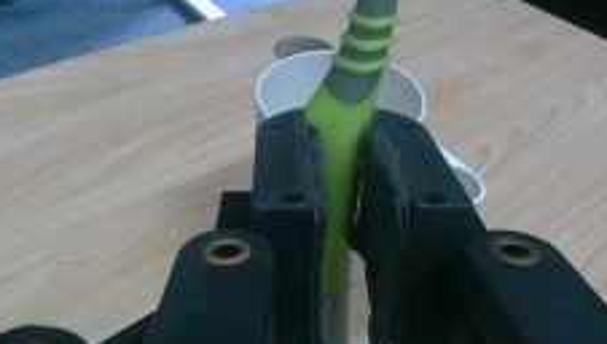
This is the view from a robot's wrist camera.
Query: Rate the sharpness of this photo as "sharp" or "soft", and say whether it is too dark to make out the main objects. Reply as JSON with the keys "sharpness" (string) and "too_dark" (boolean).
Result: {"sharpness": "soft", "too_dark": false}
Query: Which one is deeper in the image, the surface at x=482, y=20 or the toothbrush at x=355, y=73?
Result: The surface at x=482, y=20.
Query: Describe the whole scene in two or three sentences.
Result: A black two-jawed gripper holds a green and grey toothbrush-like handle upright in the foreground. Behind it, a white mug stands on a light wood-grain table. A patch of blue floor shows beyond the table at the top left.
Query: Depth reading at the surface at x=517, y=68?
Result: 48 centimetres.
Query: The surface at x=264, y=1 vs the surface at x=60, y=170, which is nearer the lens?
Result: The surface at x=60, y=170 is in front.
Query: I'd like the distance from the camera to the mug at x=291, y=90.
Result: 29 centimetres.
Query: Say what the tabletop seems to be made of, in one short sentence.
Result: It seems to be wood or a wood-effect laminate, with a light grain.
